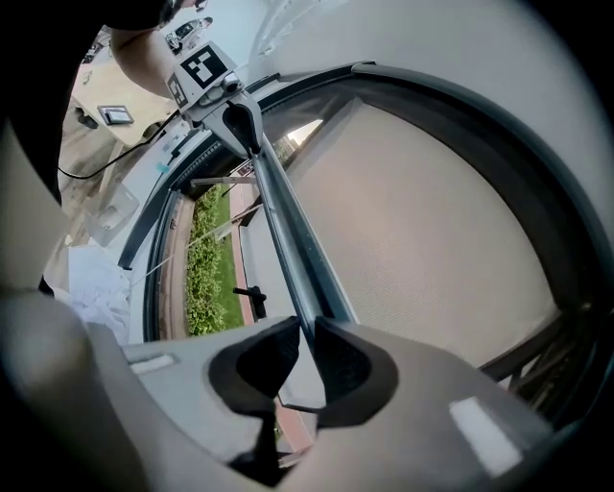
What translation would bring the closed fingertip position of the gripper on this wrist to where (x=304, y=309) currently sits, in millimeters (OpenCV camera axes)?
(4, 2, 11)

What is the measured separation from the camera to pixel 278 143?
48.3 centimetres

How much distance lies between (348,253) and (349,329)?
0.907 feet

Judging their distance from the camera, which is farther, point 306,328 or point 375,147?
point 375,147

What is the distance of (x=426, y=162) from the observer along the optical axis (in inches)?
9.95

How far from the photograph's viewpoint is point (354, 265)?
331mm

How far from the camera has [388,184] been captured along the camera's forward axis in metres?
0.309

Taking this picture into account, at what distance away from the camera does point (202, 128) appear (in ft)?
0.549

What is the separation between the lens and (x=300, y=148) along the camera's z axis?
1.629 feet

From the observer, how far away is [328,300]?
116 mm

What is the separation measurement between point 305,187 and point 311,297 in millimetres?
437

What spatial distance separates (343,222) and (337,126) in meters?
0.377

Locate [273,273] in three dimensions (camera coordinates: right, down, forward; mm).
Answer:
(-124, 104, 518)

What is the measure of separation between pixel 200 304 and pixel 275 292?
428.9 centimetres

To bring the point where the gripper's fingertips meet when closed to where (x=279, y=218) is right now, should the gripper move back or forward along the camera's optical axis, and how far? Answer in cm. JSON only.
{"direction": "forward", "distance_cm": 4.0}

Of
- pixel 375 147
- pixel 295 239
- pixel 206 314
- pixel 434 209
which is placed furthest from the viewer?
pixel 206 314

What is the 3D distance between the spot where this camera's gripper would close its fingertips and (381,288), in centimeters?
24.3

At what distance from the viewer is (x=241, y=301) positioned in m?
3.824

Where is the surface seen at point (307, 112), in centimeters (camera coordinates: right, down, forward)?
(-0.1, -45.6, 39.8)

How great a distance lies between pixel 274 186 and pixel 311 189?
1.081 feet

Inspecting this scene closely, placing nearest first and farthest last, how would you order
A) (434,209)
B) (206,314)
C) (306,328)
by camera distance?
1. (306,328)
2. (434,209)
3. (206,314)

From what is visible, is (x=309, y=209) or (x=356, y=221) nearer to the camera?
(x=356, y=221)

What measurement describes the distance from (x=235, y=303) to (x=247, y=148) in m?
4.433

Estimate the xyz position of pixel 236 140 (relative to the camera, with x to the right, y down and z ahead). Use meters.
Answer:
(-0.120, -0.175, 0.198)

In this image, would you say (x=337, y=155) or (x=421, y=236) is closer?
(x=421, y=236)

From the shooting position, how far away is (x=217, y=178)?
482 mm

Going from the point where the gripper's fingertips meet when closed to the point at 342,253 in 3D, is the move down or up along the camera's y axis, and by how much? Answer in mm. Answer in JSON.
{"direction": "up", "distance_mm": 32}
